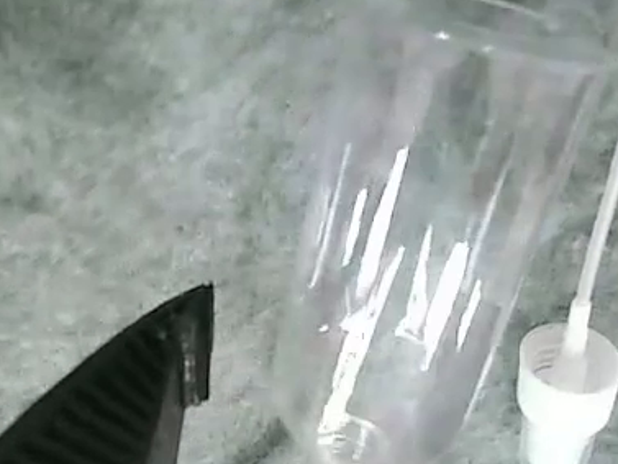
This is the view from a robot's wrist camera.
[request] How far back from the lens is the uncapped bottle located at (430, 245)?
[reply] 6.8 inches
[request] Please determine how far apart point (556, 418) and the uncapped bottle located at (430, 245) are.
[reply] 2.1 inches
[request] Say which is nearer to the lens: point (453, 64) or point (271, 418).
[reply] point (453, 64)
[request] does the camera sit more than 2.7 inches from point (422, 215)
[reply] yes
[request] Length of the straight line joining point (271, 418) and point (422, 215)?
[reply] 2.6 inches
